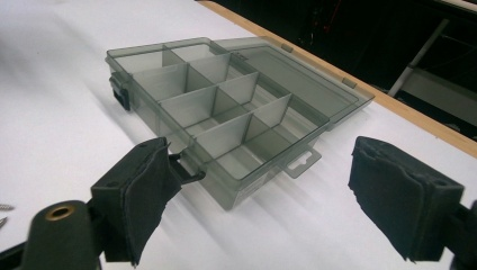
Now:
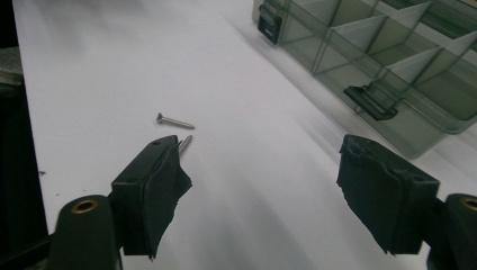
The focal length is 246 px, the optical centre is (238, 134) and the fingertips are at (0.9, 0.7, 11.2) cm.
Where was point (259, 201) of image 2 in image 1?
out of view
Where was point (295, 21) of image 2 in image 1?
[136, 94]
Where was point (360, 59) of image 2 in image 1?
[177, 129]
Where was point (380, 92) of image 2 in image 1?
[190, 158]
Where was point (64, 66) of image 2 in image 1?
out of view
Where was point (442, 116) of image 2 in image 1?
[227, 177]
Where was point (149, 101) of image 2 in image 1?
out of view
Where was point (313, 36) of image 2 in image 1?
[149, 107]
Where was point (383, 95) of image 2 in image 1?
[192, 160]
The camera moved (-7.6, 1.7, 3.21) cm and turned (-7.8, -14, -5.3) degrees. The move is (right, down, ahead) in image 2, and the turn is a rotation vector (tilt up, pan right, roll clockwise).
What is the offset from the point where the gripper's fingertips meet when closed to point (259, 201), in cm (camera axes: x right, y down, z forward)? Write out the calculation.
Match in image 1: out of view, so can't triangulate
Estimated depth ≈ 13.4 cm
Right of the camera = (x − centre x) × depth / focal length = (259 − 238) × 13.4 / 246 = 1.1 cm
Down from the camera = (y − centre y) × depth / focal length = (201 − 134) × 13.4 / 246 = 3.6 cm
From the fingertips = (right, down, depth) − fingertips = (1.1, 3.6, 13.4) − (0.9, 0.7, 11.2) = (0.2, 2.9, 2.2) cm
Is that point where the fingertips would close? no
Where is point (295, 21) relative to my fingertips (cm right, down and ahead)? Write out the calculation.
Match in image 1: (136, 94)
Lens distortion: small
Without the rotation = (136, 94) rotated by (7.8, 14, 5.3) degrees = (204, 56)
Parallax in x = 204 − 295 = -91 px
Pixels from centre = 204 − 238 = -34 px
Depth = (focal length × move right − pixels from centre × move ahead) / parallax = (246 × (-7.6) − (-34) × 3.21) / (-91) = (-1869.6 − (-109.14)) / (-91) = -1760.46 / (-91) = 19.3 cm
Right of the camera = (x − centre x) × depth / focal length = (295 − 238) × 19.3 / 246 = 4.5 cm
Down from the camera = (y − centre y) × depth / focal length = (21 − 134) × 19.3 / 246 = -8.9 cm
From the fingertips = (right, down, depth) − fingertips = (4.5, -8.9, 19.3) − (0.9, 0.7, 11.2) = (3.6, -9.6, 8.1) cm
Is that point where the fingertips would close? no
